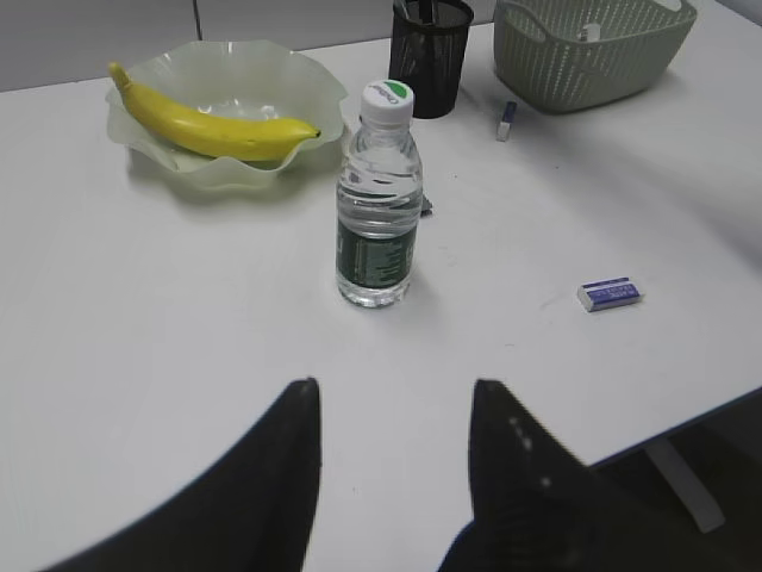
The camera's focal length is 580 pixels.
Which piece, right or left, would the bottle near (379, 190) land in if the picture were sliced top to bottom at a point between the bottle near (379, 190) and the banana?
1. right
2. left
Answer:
1.
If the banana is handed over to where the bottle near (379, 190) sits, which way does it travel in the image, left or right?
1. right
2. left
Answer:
1.
